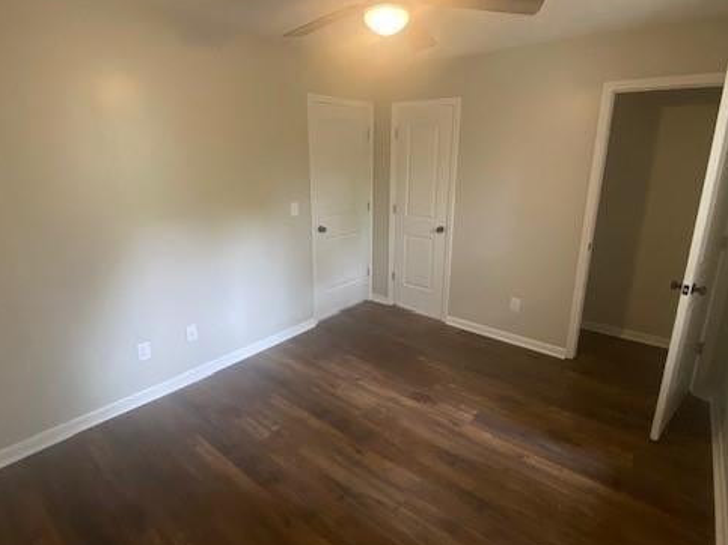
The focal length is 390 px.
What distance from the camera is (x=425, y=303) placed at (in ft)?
13.0

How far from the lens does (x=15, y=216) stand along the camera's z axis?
79.0 inches

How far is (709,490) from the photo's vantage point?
6.31 ft

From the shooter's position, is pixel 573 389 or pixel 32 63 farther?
pixel 573 389

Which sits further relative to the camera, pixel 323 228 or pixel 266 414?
pixel 323 228

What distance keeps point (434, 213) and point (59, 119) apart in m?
2.77

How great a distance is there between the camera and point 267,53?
2.83 m

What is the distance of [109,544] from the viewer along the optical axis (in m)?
1.76

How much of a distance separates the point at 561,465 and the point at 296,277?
237 cm

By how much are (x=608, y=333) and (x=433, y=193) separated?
81.7 inches

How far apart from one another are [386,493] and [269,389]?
3.82ft

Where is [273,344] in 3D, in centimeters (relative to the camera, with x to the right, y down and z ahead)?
(-76, 59, 342)

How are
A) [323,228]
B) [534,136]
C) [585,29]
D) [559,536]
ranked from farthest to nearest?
[323,228], [534,136], [585,29], [559,536]

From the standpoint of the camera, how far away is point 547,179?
294cm

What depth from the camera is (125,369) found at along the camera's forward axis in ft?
8.44

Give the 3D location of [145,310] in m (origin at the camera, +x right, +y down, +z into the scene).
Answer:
(-1.38, 0.23, 2.59)

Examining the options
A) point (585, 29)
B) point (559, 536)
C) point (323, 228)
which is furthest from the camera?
point (323, 228)

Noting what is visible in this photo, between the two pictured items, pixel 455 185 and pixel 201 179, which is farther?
pixel 455 185

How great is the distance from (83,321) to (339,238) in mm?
2128

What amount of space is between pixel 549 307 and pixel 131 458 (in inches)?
117

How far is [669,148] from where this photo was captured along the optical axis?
9.87 ft

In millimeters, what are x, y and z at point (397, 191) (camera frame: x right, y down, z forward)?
(339, -816, 3878)

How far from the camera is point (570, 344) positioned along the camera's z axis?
3112 mm
